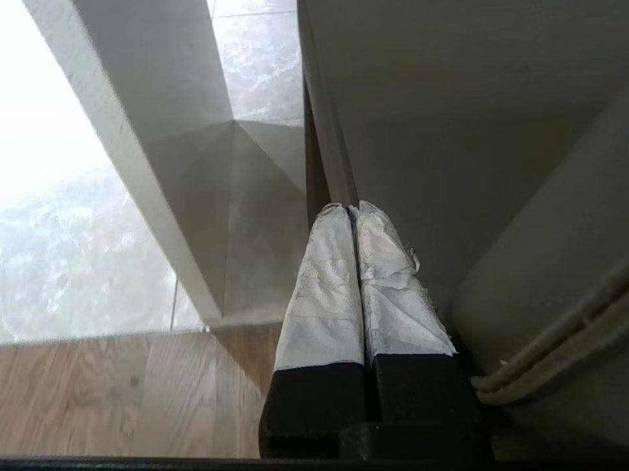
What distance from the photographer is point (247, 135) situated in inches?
46.45

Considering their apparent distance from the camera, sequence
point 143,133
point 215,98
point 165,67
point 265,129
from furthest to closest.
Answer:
1. point 265,129
2. point 215,98
3. point 165,67
4. point 143,133

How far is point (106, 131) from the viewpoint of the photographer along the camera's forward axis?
0.459 metres

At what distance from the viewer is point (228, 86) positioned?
1.317 meters

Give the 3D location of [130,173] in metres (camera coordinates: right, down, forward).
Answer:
(-0.223, -0.076, 0.513)

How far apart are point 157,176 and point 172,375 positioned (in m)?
0.426

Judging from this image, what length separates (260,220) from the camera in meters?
1.000

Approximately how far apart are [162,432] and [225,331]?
0.677 ft

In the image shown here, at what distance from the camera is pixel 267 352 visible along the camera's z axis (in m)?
0.812

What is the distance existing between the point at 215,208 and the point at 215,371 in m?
0.322

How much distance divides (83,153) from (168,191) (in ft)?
2.425

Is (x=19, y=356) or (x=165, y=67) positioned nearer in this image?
(x=165, y=67)

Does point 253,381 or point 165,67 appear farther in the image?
point 253,381

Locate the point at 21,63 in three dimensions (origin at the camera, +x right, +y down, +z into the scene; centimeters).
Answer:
(-98.1, -57.6, 141.3)

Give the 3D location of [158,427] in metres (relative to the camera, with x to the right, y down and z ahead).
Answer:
(-0.271, 0.334, 0.730)

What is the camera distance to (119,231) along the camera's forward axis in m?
0.983

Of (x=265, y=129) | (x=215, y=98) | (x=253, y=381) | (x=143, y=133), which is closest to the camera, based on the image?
(x=143, y=133)

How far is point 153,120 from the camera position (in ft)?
1.735

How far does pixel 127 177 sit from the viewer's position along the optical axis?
0.518 metres

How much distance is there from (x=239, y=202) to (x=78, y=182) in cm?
42.8

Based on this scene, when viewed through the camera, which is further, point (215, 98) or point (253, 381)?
point (215, 98)

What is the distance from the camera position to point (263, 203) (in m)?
1.033

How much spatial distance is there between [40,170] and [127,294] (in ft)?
1.625
